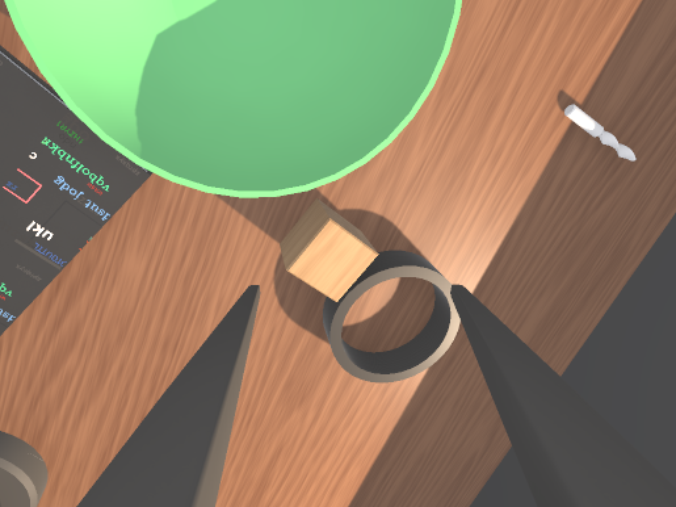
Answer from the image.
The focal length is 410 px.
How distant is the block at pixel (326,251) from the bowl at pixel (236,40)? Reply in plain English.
Best guess: 11.7 centimeters.
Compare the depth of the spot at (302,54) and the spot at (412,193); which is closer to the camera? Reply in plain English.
The spot at (302,54) is nearer the lens.
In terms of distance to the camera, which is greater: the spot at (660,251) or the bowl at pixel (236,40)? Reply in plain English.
The spot at (660,251) sits farther back.
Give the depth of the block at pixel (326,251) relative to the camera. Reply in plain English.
Looks like 22.3 centimeters.
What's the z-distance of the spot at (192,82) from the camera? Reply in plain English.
About 20.1 centimeters.
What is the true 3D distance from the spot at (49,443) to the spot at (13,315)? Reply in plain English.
approx 10.8 centimeters
